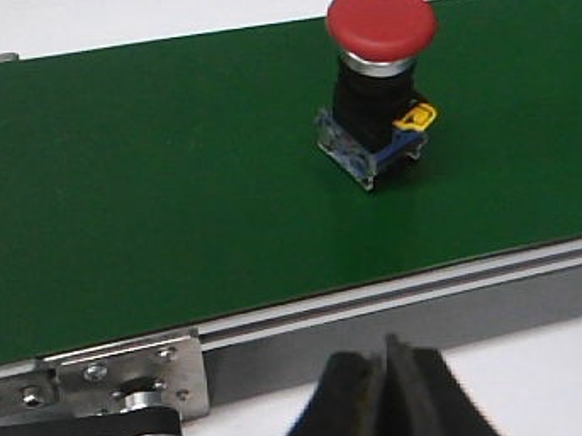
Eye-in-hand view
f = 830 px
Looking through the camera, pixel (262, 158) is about 34.7 cm away.
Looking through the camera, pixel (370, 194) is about 33.4 cm away.
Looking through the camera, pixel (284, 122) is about 35.9 cm away.
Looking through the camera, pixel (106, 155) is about 35.1 cm away.
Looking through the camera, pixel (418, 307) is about 35.3 cm away.
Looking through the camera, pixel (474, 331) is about 36.7 cm away.
